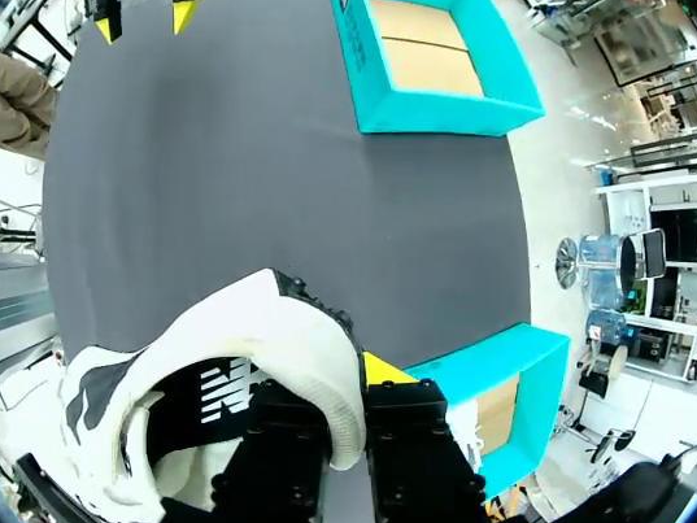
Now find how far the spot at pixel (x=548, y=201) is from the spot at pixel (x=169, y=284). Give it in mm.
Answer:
About 2097 mm
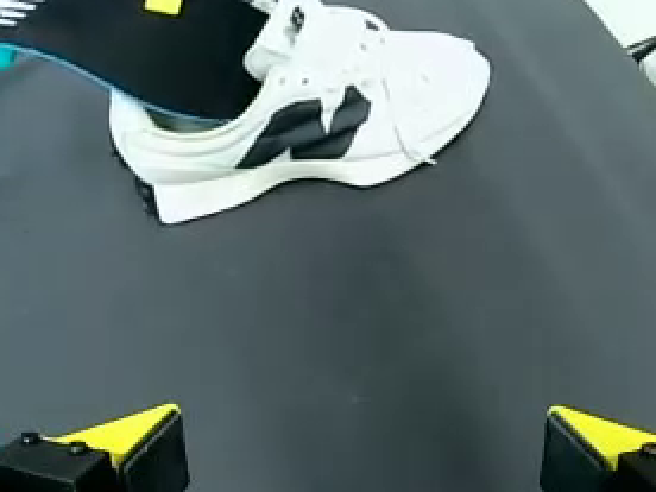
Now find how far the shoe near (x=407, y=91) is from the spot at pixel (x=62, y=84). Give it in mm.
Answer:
About 351 mm
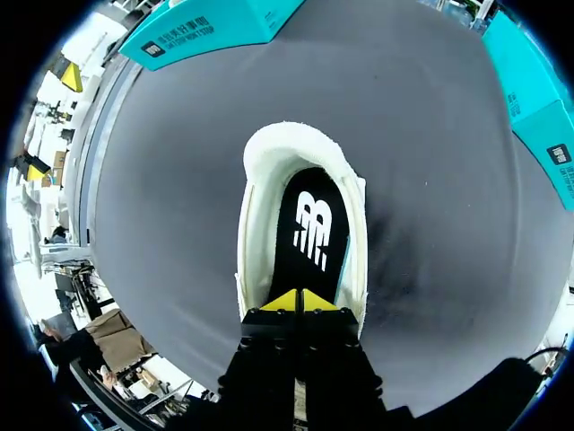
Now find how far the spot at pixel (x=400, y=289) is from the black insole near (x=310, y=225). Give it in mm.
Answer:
About 128 mm
